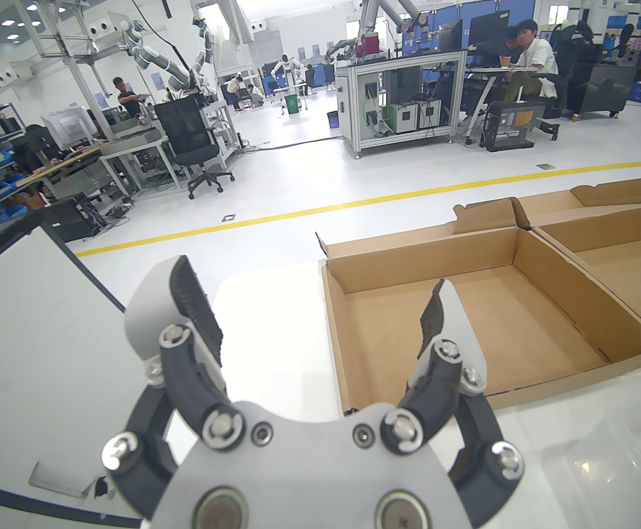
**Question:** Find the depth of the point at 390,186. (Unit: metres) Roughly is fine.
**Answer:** It's about 2.2 m away.

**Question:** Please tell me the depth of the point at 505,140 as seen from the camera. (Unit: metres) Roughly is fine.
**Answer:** Approximately 2.4 m.

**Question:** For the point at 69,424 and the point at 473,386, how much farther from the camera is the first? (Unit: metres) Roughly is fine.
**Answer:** It's 0.3 m farther away.

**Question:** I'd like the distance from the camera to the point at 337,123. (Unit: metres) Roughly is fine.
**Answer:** It's roughly 4.0 m from the lens.

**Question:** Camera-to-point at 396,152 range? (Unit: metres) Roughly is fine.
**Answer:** About 2.8 m.

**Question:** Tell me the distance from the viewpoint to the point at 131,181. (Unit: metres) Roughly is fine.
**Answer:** It's about 3.4 m away.

